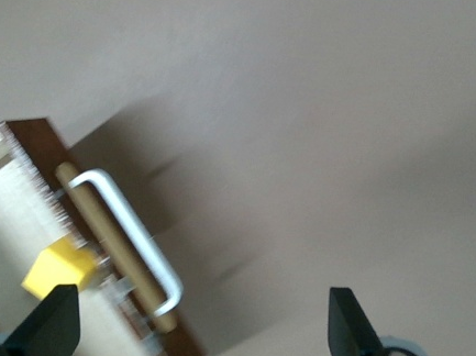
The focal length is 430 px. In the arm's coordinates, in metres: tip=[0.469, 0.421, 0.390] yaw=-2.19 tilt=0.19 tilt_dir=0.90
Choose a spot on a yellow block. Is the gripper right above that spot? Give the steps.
Yellow block: pixel (63, 263)
Spot straight below the gripper: (281, 156)
Gap right in the image ≈ -0.208 m
Gap up in the image ≈ -0.087 m
Image right, in the arm's axes = (cos(yaw), sin(yaw)) = (cos(-2.19), sin(-2.19)) = (-0.580, -0.814)
Image up, in the arm's axes = (-sin(yaw), cos(yaw)) = (0.814, -0.580)
Move = gap right · image right + gap up · image up = -0.208 · (-0.580, -0.814) + (-0.087) · (0.814, -0.580) = (0.050, 0.220) m
New position = tip + move = (0.469, 0.421) + (0.050, 0.220) = (0.519, 0.641) m
Distance to move = √(0.050² + 0.220²) = 0.226 m
Lined up (within 0.02 m)? 0.226 ≥ 0.02, so no
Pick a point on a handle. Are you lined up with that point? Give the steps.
Handle: pixel (97, 177)
Spot straight below the gripper: (281, 156)
Gap right in the image ≈ -0.176 m
Gap up in the image ≈ -0.001 m
Image right, in the arm's axes = (cos(yaw), sin(yaw)) = (cos(-2.19), sin(-2.19)) = (-0.580, -0.814)
Image up, in the arm's axes = (-sin(yaw), cos(yaw)) = (0.814, -0.580)
Move = gap right · image right + gap up · image up = -0.176 · (-0.580, -0.814) + (-0.001) · (0.814, -0.580) = (0.101, 0.144) m
New position = tip + move = (0.469, 0.421) + (0.101, 0.144) = (0.570, 0.565) m
Distance to move = √(0.101² + 0.144²) = 0.176 m
Lined up (within 0.02 m)? 0.176 ≥ 0.02, so no
